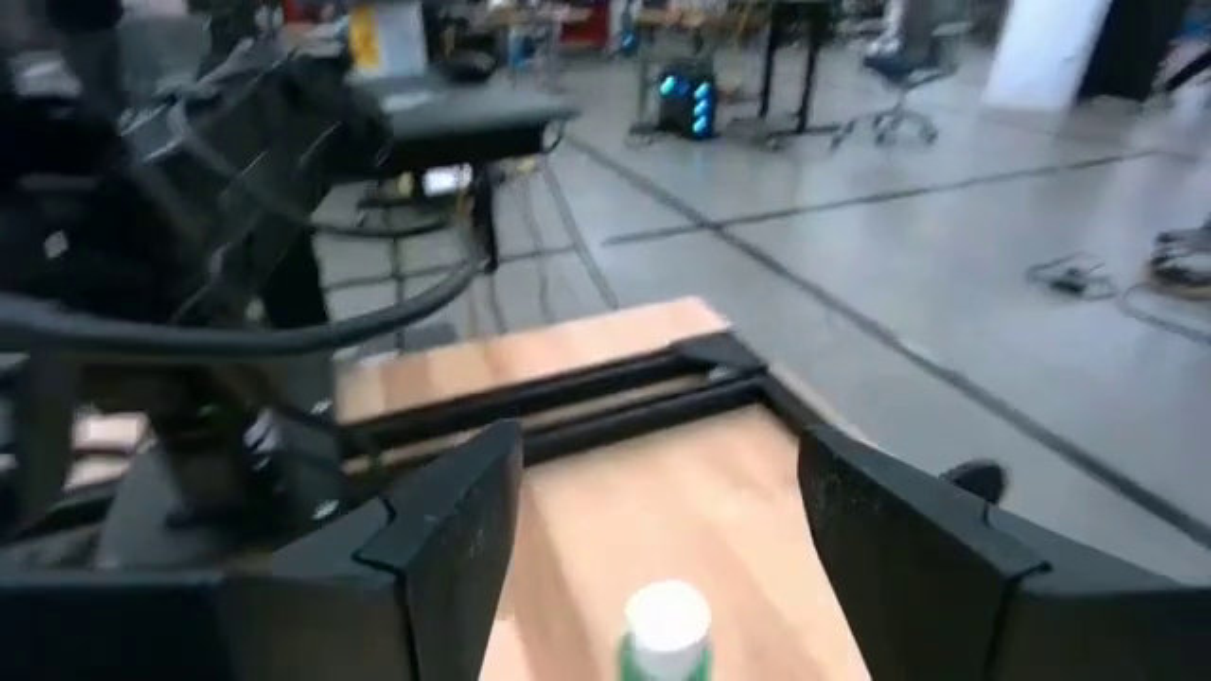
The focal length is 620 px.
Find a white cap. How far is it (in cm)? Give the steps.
Pixel: (666, 606)
Edges: (629, 630), (708, 630)
Apparent size = 708 - 629 = 79 px
Actual size ≈ 2.7 cm
Distance from the camera = focal length × actual size / apparent size = 620 × 2.7 / 79 = 21.2 cm
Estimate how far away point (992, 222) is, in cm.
329.2
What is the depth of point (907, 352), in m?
2.210
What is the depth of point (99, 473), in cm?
41.5
